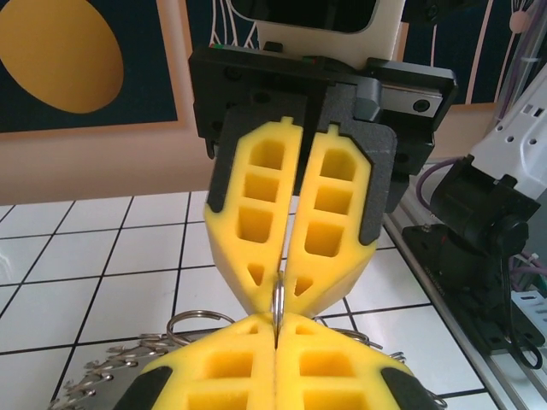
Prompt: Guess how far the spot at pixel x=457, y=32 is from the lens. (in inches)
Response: Around 22.3 in.

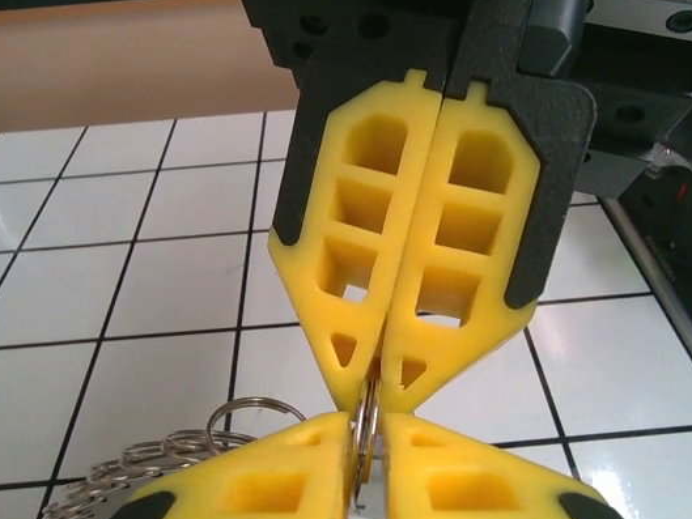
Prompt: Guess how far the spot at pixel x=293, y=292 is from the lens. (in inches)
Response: Around 3.9 in.

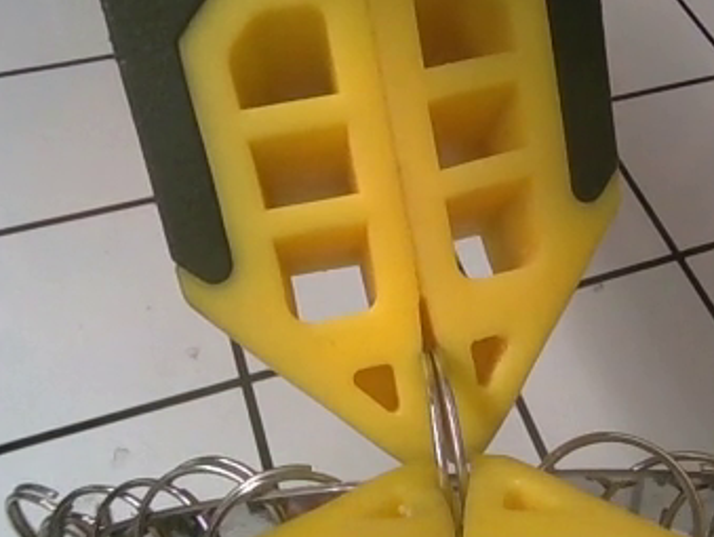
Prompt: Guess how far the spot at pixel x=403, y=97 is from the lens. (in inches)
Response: Around 3.6 in.

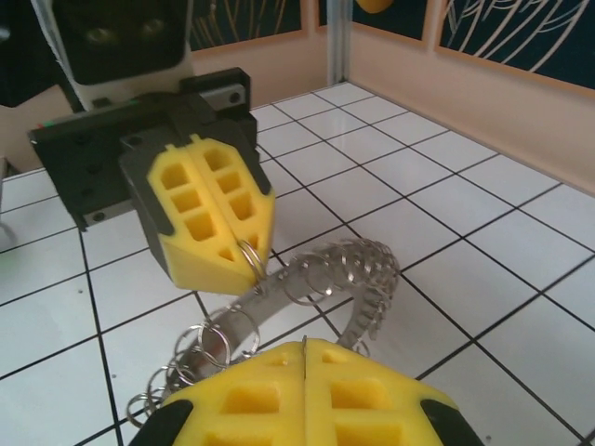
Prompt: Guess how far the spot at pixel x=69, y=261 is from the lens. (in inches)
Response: Around 17.5 in.

